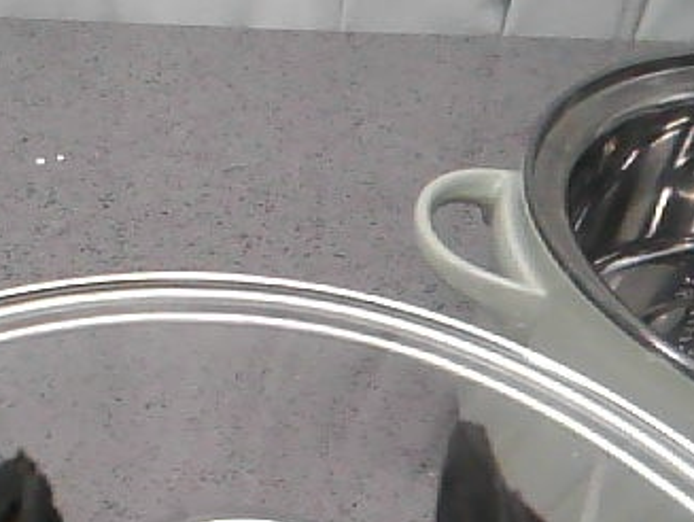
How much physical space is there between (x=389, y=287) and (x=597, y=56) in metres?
0.307

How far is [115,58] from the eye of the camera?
0.699 meters

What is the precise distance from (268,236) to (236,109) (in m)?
0.136

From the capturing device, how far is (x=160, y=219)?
0.556 metres

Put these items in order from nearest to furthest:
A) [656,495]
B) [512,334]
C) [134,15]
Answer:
[656,495], [512,334], [134,15]

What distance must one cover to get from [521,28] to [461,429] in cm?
66.6

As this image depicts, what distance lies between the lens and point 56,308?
7.81 inches

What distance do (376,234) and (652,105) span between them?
0.175m

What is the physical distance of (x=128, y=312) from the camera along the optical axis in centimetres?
20.3

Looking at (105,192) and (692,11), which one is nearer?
(105,192)

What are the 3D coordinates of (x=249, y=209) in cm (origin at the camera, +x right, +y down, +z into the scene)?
(-5.4, -2.9, 57.0)

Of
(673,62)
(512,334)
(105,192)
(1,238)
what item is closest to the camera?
(512,334)

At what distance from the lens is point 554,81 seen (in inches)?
28.01

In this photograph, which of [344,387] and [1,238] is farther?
[1,238]

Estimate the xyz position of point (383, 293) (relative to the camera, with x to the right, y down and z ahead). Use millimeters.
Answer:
(18, 16, 519)

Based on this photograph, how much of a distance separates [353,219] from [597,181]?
7.13 inches

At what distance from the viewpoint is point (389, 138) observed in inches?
25.13

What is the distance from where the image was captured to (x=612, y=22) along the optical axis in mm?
764

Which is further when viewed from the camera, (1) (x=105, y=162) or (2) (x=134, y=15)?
(2) (x=134, y=15)

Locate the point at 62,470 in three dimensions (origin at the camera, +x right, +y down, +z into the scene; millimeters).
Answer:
(-115, 84, 410)

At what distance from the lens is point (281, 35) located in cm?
74.1

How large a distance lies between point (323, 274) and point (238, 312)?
0.323 metres

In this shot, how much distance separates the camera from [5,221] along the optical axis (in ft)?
1.785
